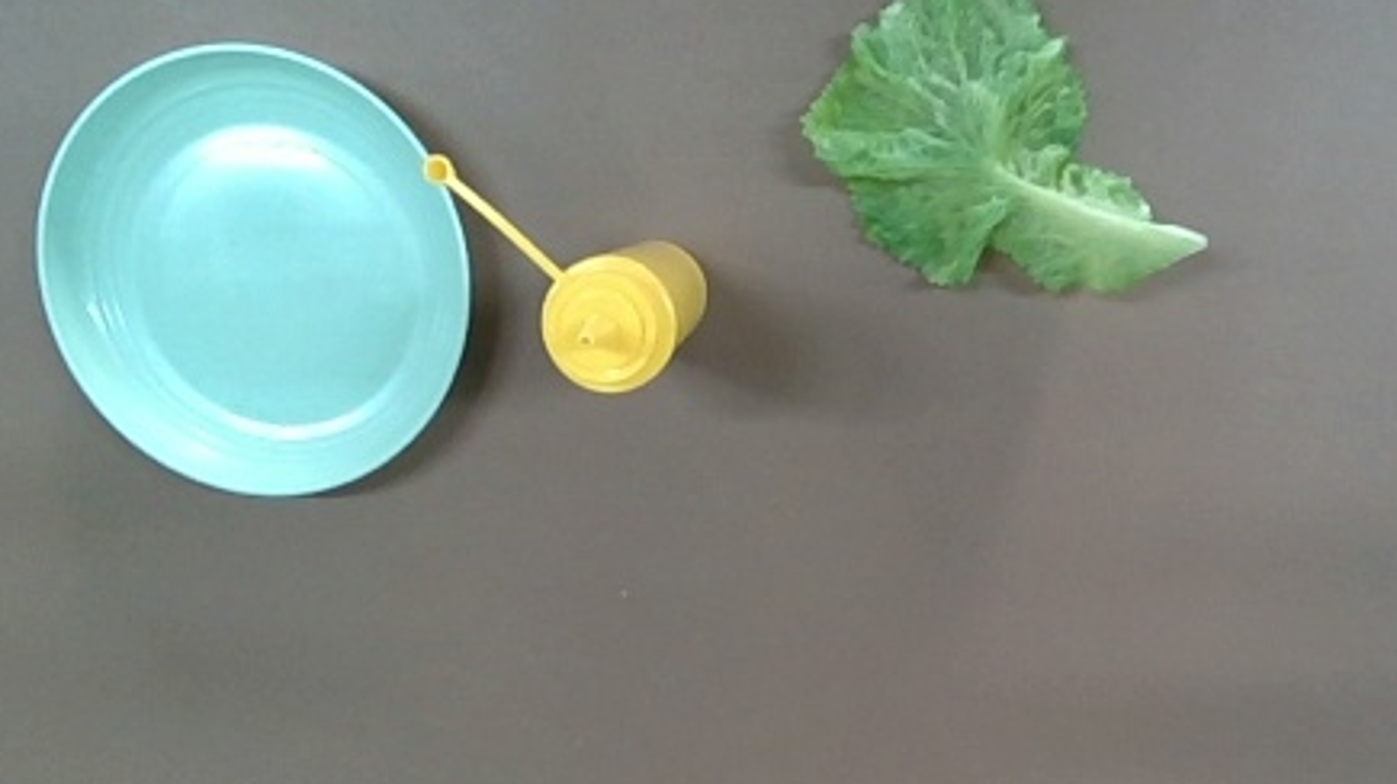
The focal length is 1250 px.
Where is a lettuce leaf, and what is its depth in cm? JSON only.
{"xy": [952, 117], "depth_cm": 52.8}
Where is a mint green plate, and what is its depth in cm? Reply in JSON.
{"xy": [252, 265], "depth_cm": 57.1}
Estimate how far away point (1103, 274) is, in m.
0.541
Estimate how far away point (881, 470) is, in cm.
58.5
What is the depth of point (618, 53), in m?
0.545
